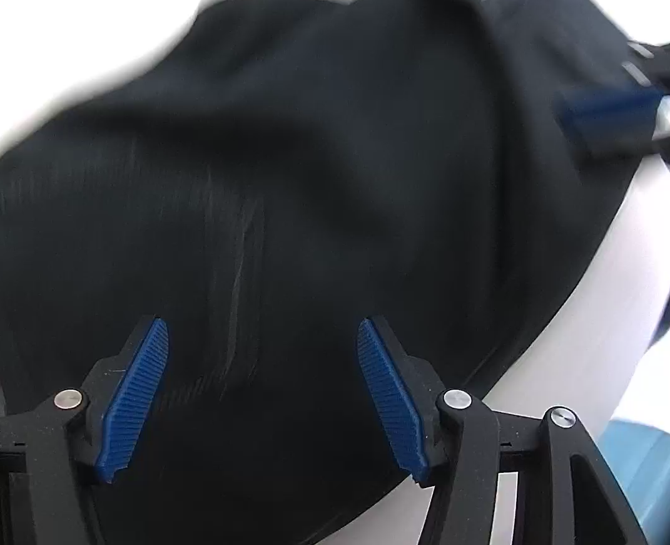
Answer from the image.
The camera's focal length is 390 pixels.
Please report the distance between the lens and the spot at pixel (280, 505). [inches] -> roughly 5.9 in
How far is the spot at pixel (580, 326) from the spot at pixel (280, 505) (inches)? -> roughly 7.4 in
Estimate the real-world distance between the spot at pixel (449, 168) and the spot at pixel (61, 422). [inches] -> roughly 7.7 in
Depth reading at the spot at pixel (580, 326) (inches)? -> roughly 7.8 in
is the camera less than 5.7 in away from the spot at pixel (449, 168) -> no
